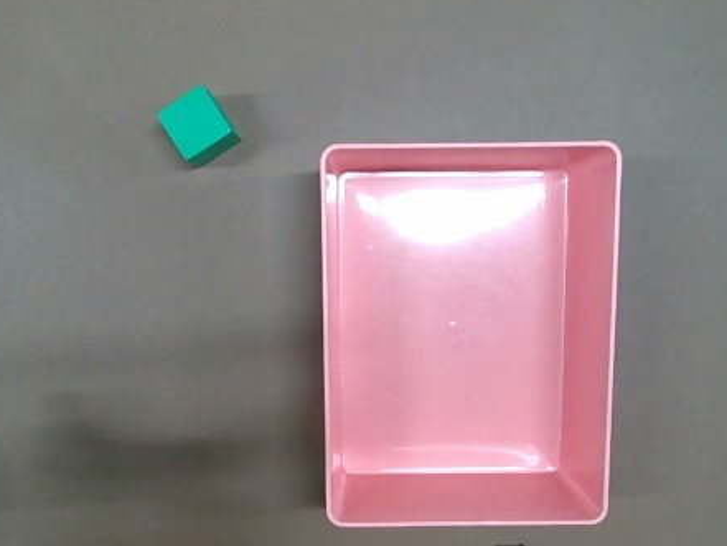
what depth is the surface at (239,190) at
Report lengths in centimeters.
~62.0 centimeters
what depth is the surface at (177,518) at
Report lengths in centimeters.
~63.6 centimeters
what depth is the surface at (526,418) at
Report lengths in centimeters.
~63.0 centimeters
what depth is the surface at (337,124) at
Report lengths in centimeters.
~61.7 centimeters
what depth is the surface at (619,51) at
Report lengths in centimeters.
~61.4 centimeters
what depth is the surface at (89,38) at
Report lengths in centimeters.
~61.2 centimeters
